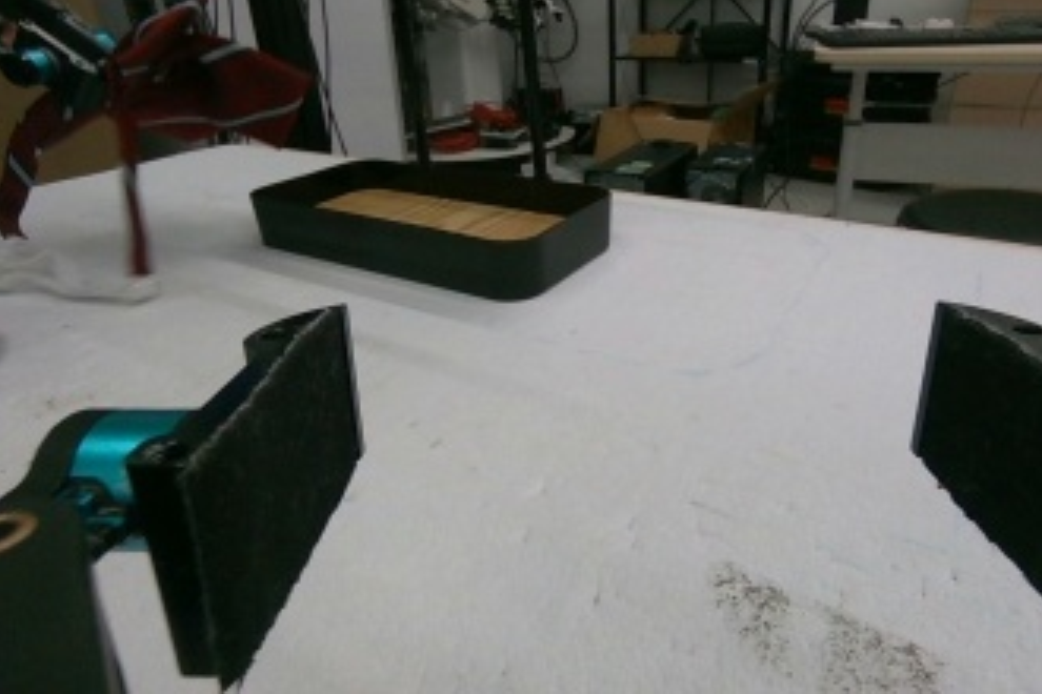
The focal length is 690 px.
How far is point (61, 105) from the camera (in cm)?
33.1
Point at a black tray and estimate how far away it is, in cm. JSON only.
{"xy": [503, 269], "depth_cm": 31.3}
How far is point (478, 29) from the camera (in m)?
2.685
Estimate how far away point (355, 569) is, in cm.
17.6
